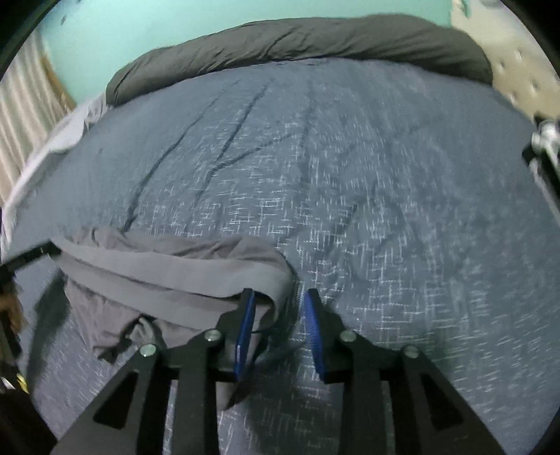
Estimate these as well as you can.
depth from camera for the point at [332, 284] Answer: 141 mm.
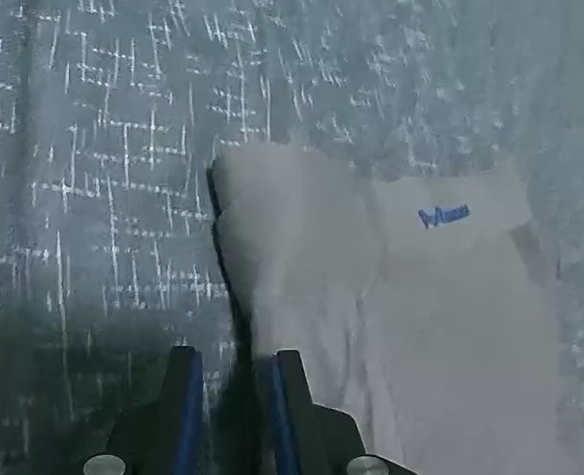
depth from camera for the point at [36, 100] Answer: 108 mm.
